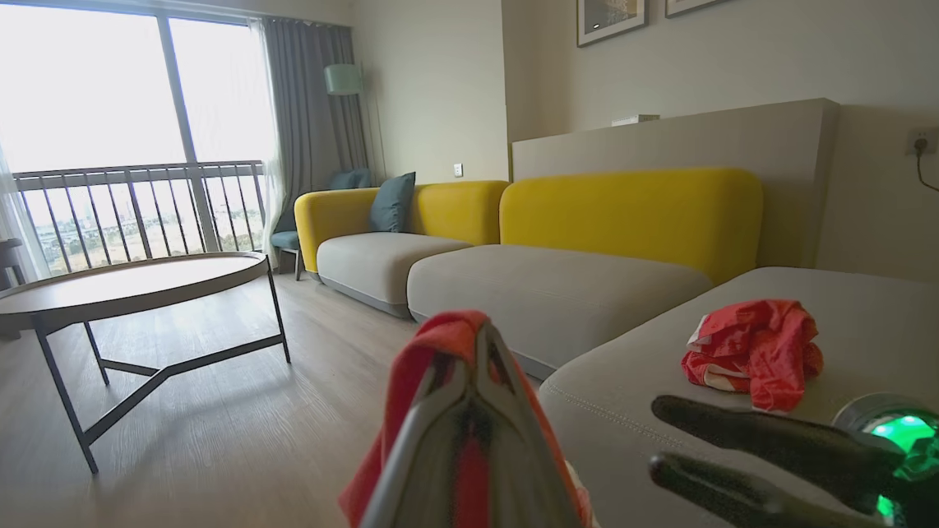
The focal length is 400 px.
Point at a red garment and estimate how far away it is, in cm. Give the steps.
Location: (755, 354)
Endpoints: (741, 391), (777, 299)
Apparent size = √((777 - 741)² + (391 - 299)²) = 99 px
Real size ≈ 13.3 cm
Distance = focal length · real size / apparent size = 400 · 13.3 / 99 = 53.7 cm
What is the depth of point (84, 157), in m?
2.51
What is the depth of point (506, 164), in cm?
232.0
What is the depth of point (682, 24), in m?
1.75
